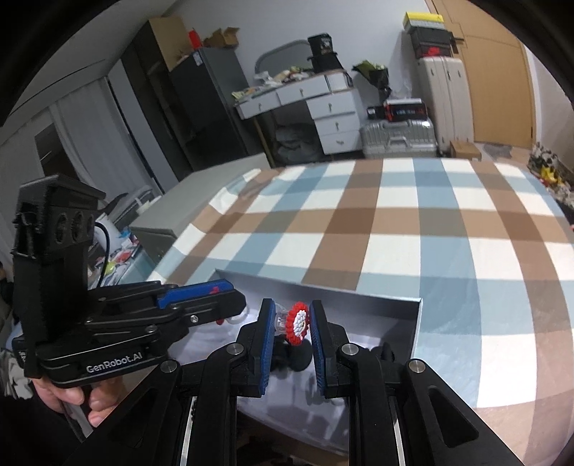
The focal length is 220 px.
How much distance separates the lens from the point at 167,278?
351 millimetres

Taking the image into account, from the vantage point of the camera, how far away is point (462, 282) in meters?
0.168

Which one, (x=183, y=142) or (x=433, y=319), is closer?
(x=433, y=319)

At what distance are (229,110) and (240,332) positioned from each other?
2.012 metres

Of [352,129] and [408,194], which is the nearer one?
[408,194]

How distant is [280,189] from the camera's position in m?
0.464

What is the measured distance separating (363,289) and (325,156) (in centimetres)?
169.9

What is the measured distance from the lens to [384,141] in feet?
3.714

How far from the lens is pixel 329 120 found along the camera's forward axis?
140.1 centimetres

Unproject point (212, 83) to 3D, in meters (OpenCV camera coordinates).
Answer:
(-0.680, -1.408, 1.396)

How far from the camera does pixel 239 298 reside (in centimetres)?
14.6

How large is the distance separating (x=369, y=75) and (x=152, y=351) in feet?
6.103

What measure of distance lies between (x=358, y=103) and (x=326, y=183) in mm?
1391

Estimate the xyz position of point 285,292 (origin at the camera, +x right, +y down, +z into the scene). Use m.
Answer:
(-0.006, 0.035, 0.174)

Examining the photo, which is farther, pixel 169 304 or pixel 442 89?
pixel 442 89

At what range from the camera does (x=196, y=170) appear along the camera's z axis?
2.317m

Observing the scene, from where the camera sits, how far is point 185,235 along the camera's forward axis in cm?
40.8
